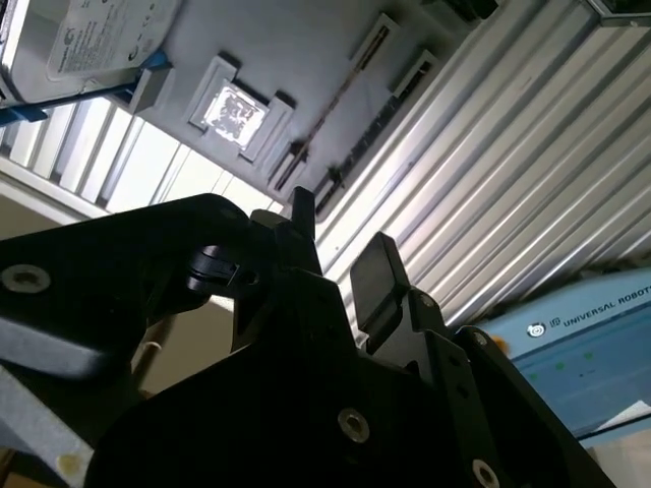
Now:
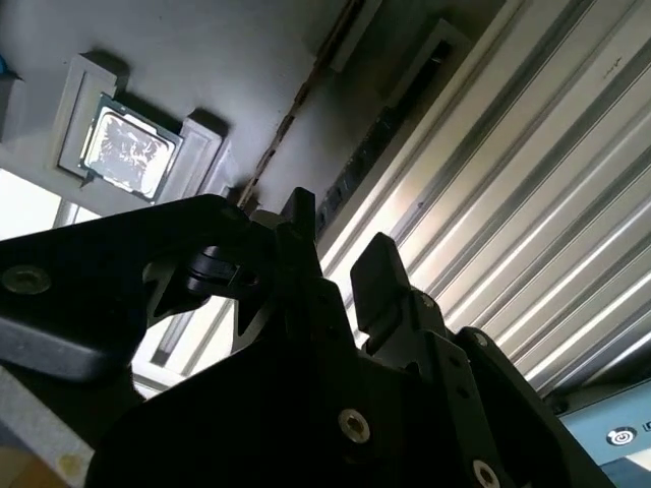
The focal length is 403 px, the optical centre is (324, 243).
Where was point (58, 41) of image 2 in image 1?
[202, 46]
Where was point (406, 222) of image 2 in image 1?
[400, 175]
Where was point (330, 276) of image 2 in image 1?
[348, 208]
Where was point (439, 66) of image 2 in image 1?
[424, 76]
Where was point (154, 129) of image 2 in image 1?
[253, 102]
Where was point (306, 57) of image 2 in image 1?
[347, 63]
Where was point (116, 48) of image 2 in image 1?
[235, 52]
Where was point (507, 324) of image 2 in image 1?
[464, 251]
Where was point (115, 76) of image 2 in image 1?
[235, 69]
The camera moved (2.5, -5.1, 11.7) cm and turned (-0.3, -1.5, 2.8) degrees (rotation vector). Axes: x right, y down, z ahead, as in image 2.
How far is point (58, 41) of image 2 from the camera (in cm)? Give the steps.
Match in image 1: (202, 46)
Lens distortion: small
Corrected for the turn = (202, 46) rotated by (0.3, 1.5, -2.8) degrees = (204, 51)
Parallax in x = 204 − 58 = 146 px
Pixels from centre = 204 − 324 = -120 px
Depth = (focal length × move right − pixels from centre × move ahead) ÷ parallax = (403 × 2.5 − (-120) × 11.7) ÷ 146 = (1007.5 − (-1404)) ÷ 146 = 2411.5 ÷ 146 = 16.5 cm
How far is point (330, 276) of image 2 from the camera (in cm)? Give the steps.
Match in image 1: (348, 208)
Lens distortion: small
Corrected for the turn = (348, 208) rotated by (0.3, 1.5, -2.8) degrees = (357, 204)
Parallax in y = 204 − 276 = -72 px
Pixels from centre = 204 − 243 = -39 px
Depth = (focal length × move down − pixels from centre × move ahead) ÷ parallax = (403 × (-5.1) − (-39) × 11.7) ÷ (-72) = (-2055.3 − (-456.3)) ÷ (-72) = -1599 ÷ (-72) = 22.2 cm
